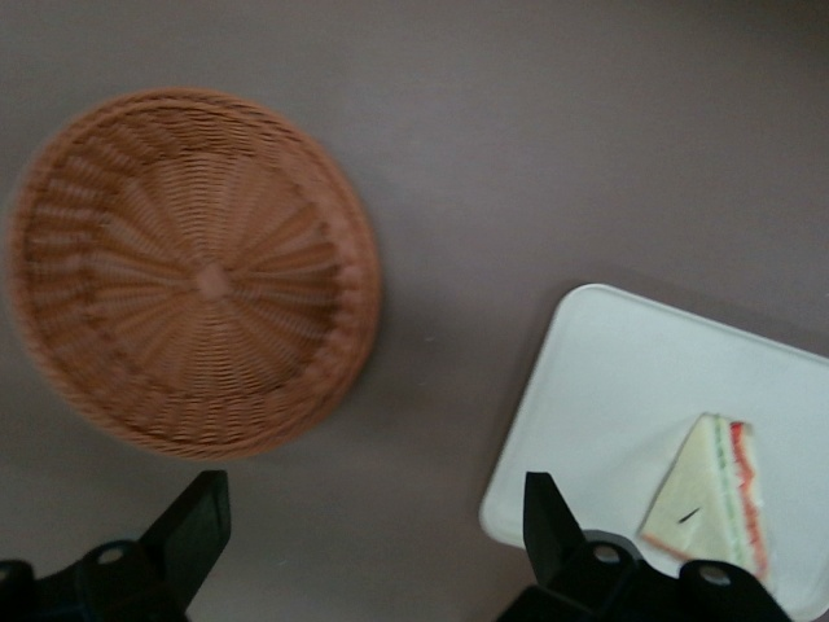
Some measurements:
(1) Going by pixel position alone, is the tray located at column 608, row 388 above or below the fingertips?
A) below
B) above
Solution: B
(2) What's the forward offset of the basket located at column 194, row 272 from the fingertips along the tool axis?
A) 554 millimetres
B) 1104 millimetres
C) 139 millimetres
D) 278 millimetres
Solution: D
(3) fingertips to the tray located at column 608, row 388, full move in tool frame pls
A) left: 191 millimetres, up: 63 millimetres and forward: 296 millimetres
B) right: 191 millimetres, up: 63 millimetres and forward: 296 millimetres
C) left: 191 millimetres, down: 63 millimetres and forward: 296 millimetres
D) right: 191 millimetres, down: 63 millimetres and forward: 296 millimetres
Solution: D
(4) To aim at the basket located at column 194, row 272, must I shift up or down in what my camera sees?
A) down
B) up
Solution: B
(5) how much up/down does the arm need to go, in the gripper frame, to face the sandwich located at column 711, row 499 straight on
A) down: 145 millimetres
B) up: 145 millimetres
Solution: A
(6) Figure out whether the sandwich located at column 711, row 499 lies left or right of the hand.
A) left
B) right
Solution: B
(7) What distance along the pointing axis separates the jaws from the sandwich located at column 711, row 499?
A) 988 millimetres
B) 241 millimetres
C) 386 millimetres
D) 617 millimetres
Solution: B
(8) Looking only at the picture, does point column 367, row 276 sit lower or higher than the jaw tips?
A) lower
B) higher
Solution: B
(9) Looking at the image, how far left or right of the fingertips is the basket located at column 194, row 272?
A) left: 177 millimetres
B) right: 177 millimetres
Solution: A
